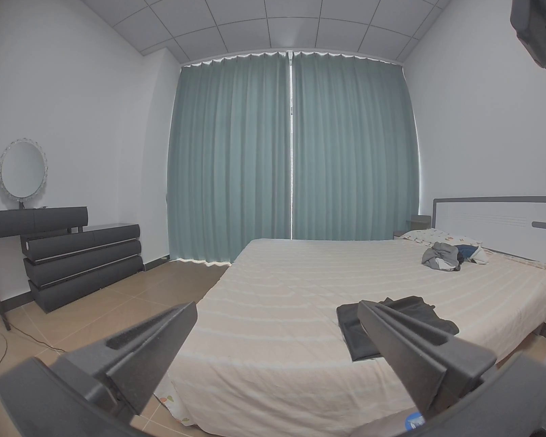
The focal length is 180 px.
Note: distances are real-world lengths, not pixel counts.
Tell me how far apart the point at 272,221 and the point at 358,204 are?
3.419 feet

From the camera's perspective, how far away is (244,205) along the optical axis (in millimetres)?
2068

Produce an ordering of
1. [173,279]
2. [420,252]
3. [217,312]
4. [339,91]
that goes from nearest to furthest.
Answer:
[217,312]
[420,252]
[173,279]
[339,91]

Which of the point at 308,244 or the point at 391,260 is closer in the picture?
the point at 391,260

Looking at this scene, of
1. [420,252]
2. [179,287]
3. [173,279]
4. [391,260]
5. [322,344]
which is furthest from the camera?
[173,279]

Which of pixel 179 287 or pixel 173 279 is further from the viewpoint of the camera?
pixel 173 279

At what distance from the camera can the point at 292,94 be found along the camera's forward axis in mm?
1908

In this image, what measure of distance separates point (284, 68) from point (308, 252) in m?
2.33

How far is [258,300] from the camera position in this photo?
0.55 m

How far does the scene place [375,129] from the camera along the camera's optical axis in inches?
72.95

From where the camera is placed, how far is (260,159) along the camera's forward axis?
6.591 feet

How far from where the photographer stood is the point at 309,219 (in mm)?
2010

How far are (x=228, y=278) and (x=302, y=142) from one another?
1769mm

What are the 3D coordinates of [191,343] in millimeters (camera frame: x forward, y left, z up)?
(332, 190, -289)

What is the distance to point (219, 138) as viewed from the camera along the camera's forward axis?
204.4 centimetres

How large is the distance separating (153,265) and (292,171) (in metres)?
2.01

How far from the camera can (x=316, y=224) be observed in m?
2.01

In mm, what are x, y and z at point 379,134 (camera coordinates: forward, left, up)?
(1853, -1323, 1045)

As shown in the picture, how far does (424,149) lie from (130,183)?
11.661ft

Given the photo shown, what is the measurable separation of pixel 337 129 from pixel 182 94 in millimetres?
2204

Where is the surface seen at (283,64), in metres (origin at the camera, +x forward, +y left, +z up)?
(1.885, -0.129, 2.056)

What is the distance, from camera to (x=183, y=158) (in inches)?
82.41

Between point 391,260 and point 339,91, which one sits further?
point 339,91
